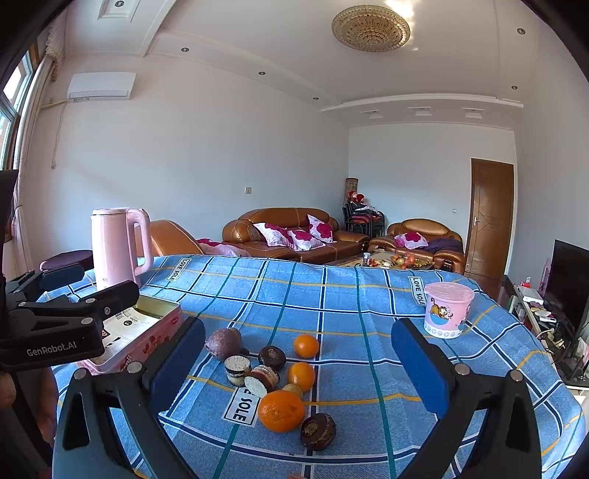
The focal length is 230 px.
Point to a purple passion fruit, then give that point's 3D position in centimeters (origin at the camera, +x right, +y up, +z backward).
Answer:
[223, 343], at (-9.8, -11.9, -27.1)

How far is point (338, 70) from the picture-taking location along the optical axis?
2.31 m

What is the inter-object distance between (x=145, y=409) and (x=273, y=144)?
347.3 cm

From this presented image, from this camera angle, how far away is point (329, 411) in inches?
8.15

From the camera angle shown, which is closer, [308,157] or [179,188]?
[179,188]

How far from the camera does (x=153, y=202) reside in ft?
6.63

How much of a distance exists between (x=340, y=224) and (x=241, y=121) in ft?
8.83

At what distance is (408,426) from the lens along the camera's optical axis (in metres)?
0.17

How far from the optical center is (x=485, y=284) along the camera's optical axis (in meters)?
2.90

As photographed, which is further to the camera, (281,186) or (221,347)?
(281,186)

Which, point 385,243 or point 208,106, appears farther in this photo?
point 385,243

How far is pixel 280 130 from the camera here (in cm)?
310.6

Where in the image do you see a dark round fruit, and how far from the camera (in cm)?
(318, 430), 15.9 cm

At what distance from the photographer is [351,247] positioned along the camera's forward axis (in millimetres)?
3182

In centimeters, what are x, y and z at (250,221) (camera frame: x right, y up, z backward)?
(-57.8, 40.0, -273.2)

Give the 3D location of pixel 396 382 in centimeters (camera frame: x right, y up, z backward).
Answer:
(12.6, -16.5, -23.5)

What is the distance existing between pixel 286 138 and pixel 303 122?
20.95 inches

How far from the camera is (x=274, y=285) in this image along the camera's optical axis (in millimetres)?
512

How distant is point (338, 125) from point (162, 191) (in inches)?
144.42
